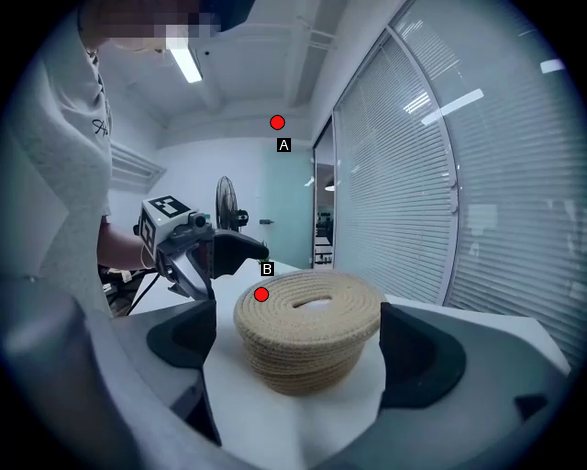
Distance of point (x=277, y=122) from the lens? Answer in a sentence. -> That's 7.0 ft.
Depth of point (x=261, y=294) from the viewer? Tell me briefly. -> Close to 0.6 ft.
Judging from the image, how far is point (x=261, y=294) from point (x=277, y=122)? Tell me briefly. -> Around 9.6 ft, point to point.
